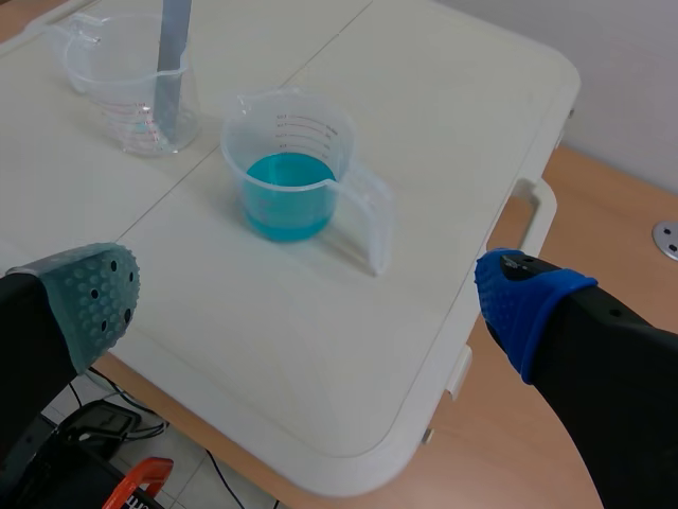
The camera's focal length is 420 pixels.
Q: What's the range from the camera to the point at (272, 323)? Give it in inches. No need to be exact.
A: about 12 inches
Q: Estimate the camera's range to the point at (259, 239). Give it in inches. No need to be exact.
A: about 14 inches
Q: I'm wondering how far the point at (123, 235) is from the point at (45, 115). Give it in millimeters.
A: about 169 millimeters
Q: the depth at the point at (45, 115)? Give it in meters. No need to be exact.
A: about 0.39 meters
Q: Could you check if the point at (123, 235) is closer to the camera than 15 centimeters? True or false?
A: false
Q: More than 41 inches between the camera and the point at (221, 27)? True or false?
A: false
